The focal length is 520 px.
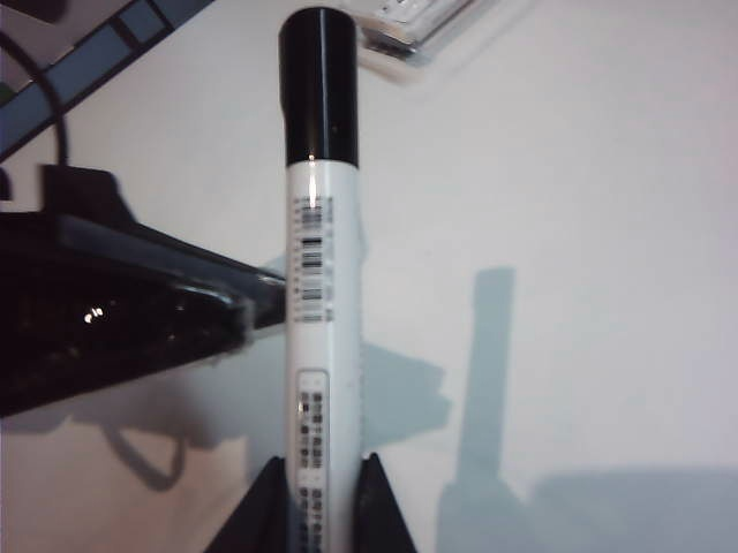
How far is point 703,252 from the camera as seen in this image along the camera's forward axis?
0.658 ft

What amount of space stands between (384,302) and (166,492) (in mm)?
131

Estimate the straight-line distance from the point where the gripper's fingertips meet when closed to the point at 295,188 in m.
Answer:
0.054

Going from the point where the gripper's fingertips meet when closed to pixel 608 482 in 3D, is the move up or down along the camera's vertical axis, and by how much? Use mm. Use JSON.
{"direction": "down", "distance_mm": 29}

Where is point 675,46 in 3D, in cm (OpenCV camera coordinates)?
(15.6, -11.9, 27.4)

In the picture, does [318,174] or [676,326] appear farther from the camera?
[676,326]

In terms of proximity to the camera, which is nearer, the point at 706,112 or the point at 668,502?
the point at 668,502

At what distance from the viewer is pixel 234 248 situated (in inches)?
13.01

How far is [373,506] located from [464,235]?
188 mm

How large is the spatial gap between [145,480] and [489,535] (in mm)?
164

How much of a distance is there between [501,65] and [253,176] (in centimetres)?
18.2

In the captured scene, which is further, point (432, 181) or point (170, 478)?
point (432, 181)

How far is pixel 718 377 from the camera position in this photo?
0.566 feet

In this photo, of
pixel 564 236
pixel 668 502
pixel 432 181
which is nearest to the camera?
pixel 668 502

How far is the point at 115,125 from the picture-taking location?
21.78 inches

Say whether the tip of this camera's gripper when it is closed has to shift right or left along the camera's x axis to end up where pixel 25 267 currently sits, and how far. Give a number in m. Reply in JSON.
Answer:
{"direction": "left", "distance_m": 0.056}

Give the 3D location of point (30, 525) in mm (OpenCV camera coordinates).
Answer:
(-173, 126, 262)

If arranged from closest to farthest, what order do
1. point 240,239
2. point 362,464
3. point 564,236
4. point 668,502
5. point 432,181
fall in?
point 362,464 < point 668,502 < point 564,236 < point 432,181 < point 240,239

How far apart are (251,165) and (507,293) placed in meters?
0.233

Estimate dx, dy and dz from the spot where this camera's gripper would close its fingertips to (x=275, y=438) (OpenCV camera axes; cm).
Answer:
(-3.5, 3.5, 13.6)

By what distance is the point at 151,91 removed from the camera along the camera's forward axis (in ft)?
1.864

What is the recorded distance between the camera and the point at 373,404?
221mm

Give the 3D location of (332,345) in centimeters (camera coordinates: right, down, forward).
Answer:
(-0.8, 1.3, 9.4)

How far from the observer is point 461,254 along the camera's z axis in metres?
0.250

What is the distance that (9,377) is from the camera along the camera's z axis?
9.8 cm

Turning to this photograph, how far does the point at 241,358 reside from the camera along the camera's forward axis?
0.270 meters

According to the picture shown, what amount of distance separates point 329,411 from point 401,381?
0.133 metres
